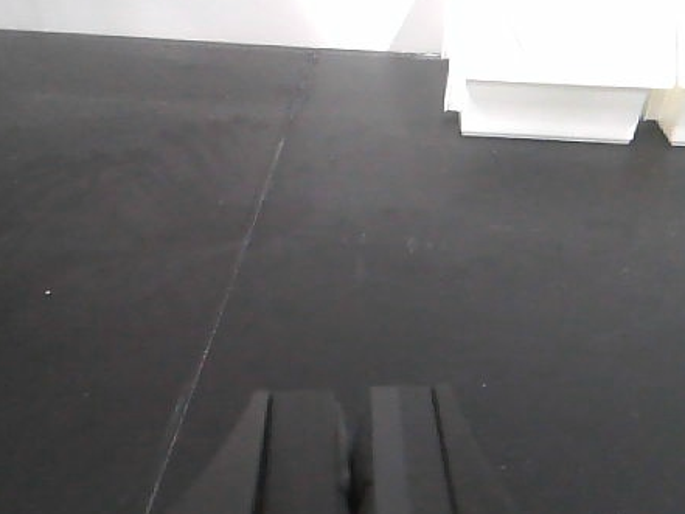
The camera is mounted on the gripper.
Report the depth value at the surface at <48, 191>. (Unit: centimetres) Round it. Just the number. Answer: 50
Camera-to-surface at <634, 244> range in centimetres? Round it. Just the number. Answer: 46
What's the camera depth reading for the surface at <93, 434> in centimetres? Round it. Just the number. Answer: 32
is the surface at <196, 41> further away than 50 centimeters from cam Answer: Yes
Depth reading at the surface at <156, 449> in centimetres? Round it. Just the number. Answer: 32
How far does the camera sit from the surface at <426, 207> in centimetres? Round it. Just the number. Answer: 49
